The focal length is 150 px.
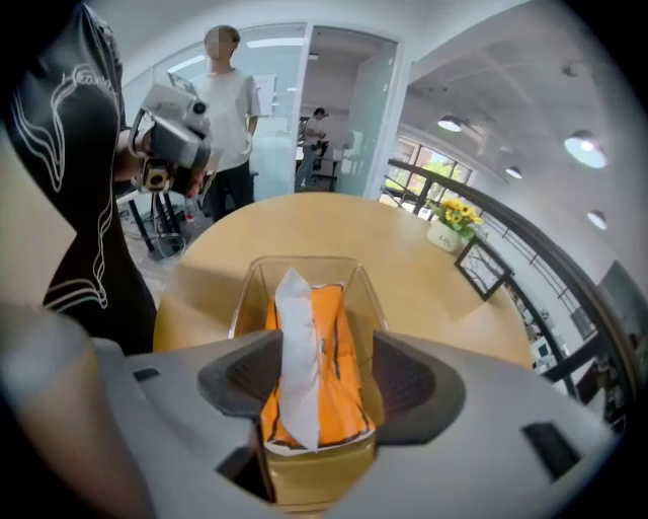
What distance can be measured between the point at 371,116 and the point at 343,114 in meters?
2.018

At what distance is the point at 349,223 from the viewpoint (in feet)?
1.520

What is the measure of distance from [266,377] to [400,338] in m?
0.096

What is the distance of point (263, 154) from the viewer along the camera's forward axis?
4.479 ft

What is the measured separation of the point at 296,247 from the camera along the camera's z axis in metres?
0.334

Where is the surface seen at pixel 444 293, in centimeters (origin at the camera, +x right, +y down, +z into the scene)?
(26.6, 8.3, 28.4)

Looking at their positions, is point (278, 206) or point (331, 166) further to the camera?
point (331, 166)

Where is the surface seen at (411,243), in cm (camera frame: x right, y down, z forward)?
(26.1, -3.7, 42.7)

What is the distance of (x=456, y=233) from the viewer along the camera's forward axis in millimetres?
386

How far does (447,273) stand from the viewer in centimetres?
34.0

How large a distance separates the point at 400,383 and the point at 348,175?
216.7 cm

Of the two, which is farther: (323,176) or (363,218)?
(323,176)

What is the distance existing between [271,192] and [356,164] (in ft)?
3.475

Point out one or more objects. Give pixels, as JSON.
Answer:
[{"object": "container", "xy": [304, 266]}, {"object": "person", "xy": [228, 91]}, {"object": "packet", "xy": [335, 344]}]

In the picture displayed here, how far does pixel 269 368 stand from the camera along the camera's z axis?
0.088 metres

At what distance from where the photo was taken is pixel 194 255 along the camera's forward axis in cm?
26.4

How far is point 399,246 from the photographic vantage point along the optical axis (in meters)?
0.403

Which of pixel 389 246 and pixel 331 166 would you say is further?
pixel 331 166
